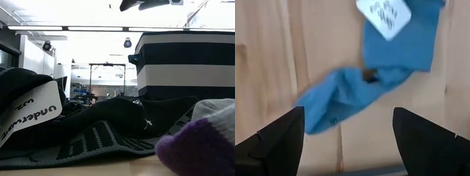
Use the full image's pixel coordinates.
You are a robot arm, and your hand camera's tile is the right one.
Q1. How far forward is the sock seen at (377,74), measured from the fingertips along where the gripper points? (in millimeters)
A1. 123 mm.

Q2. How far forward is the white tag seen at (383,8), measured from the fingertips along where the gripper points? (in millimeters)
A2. 127 mm.

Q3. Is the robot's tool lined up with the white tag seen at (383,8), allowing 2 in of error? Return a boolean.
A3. False

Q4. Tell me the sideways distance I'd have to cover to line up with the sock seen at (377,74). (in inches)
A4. 1.6 in right.

